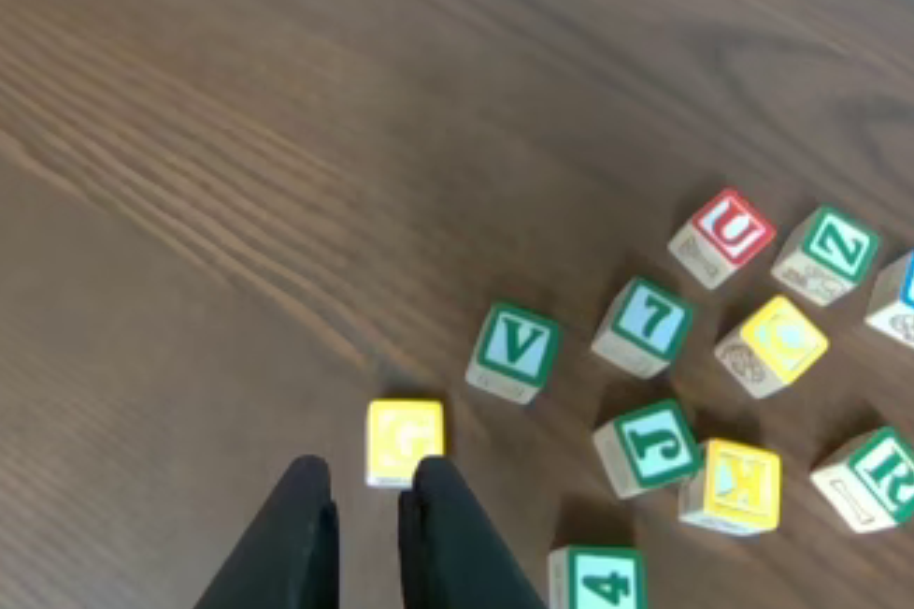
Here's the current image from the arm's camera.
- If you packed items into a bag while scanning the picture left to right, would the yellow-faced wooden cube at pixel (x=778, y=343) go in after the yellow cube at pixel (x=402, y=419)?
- Yes.
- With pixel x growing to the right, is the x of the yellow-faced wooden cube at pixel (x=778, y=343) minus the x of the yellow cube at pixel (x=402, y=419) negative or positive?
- Positive.
